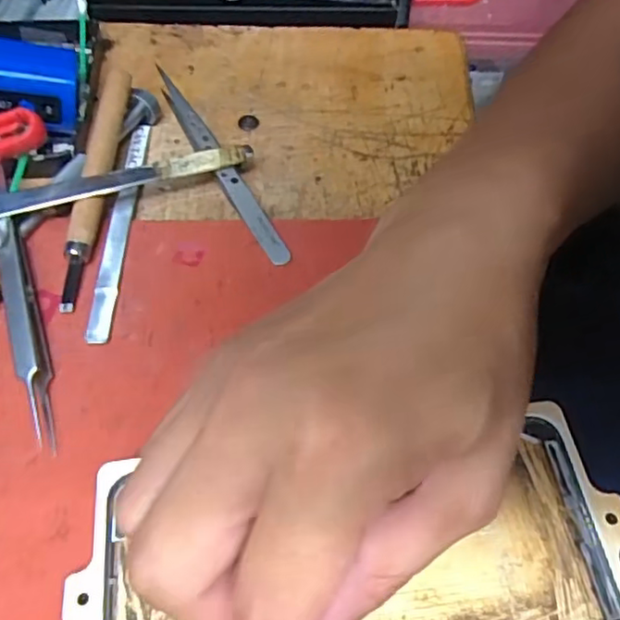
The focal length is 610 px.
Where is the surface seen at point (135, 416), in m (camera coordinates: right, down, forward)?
(-0.064, 0.039, 0.226)

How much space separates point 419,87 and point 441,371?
0.227m

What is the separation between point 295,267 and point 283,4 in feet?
0.616

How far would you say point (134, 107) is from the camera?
0.994 feet

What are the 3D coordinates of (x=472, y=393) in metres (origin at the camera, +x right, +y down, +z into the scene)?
(0.040, 0.021, 0.151)

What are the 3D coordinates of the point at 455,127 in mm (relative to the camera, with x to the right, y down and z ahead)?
(74, -93, 313)

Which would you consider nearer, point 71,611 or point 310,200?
point 71,611

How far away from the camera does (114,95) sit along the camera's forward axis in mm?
294

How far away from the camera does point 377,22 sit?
1.175 ft

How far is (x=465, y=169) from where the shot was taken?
201 mm

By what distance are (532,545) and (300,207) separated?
17.1 centimetres

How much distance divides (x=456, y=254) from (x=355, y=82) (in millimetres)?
192

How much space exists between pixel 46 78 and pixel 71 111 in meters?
0.017

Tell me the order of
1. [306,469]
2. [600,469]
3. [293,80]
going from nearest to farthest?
[306,469], [293,80], [600,469]

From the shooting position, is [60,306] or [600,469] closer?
[60,306]

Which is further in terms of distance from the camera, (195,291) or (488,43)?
(488,43)

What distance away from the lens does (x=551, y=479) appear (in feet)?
0.690

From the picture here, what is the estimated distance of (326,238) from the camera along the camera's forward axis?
0.892ft

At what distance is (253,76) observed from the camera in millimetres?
333

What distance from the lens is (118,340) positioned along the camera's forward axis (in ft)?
0.798

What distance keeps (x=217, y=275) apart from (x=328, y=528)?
149 mm

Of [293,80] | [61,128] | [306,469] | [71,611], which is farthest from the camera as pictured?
[293,80]

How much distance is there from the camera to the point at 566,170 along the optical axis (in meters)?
0.199
